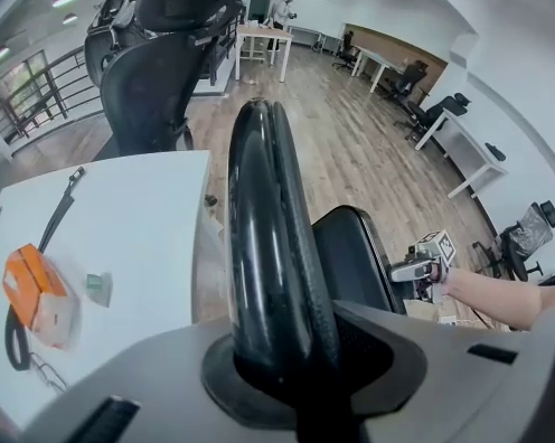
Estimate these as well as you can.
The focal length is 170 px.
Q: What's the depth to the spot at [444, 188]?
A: The spot at [444, 188] sits about 162.4 centimeters away.
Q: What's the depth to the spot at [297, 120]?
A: The spot at [297, 120] sits about 178.8 centimeters away.
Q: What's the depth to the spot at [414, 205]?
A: The spot at [414, 205] sits about 137.6 centimeters away.
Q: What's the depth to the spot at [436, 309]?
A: The spot at [436, 309] sits about 90.8 centimeters away.
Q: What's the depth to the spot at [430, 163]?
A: The spot at [430, 163] sits about 185.0 centimeters away.
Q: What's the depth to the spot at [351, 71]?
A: The spot at [351, 71] sits about 365.7 centimeters away.
